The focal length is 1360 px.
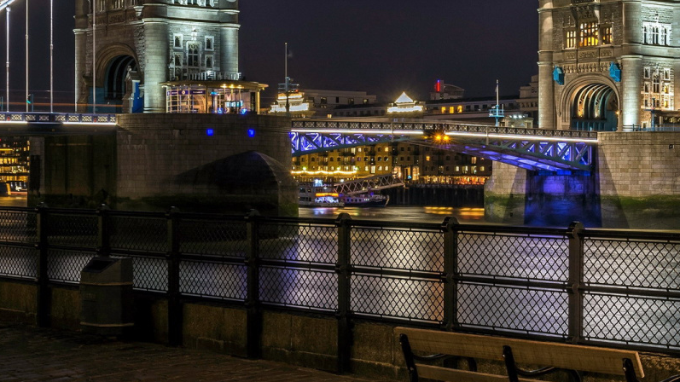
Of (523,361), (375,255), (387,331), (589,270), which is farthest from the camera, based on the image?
(375,255)

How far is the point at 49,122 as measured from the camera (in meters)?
55.7

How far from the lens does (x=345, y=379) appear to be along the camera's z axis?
12.0 meters

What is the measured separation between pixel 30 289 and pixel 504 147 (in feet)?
194

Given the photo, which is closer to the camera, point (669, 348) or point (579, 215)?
point (669, 348)

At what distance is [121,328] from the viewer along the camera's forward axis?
1437 cm

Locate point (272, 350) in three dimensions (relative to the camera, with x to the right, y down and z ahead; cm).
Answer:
(-64, 151, 1303)

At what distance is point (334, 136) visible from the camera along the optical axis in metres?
64.1

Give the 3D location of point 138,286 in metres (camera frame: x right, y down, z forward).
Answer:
(-2.35, 1.10, 16.00)

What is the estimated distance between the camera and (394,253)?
5358cm

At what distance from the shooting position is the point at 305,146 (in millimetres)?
64359

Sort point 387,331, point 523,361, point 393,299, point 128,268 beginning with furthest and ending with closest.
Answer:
point 393,299 > point 128,268 > point 387,331 > point 523,361

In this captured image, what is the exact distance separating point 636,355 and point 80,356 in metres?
6.59

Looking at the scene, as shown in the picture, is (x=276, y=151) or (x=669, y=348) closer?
(x=669, y=348)

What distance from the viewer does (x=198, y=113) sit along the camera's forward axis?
5591 centimetres

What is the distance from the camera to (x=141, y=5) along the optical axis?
60.2 m

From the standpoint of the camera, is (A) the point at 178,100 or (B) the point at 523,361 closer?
(B) the point at 523,361

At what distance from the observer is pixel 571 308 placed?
35.3 feet

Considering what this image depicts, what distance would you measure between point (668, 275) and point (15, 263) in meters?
19.3

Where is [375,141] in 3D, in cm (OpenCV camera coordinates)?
(183, -251, 6898)

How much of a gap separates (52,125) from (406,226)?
46.1 metres

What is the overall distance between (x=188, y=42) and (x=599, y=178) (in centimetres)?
2702

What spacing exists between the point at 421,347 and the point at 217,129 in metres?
46.4
